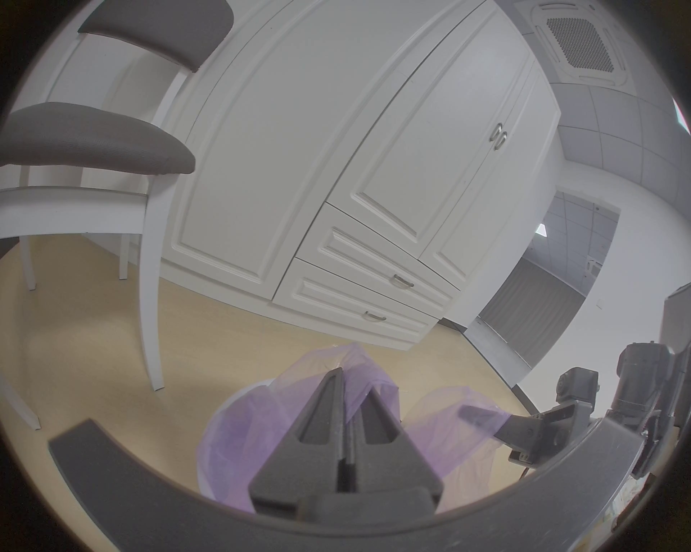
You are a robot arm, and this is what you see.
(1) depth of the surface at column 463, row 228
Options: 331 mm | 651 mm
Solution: 651 mm
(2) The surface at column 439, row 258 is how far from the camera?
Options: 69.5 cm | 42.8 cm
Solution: 69.5 cm
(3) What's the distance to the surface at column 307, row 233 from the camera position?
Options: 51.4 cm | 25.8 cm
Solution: 51.4 cm
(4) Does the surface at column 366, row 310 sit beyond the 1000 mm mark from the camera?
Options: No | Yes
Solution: No
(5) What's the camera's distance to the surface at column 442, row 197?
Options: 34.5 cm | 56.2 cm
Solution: 56.2 cm
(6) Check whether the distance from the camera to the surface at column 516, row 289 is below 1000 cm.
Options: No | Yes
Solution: Yes
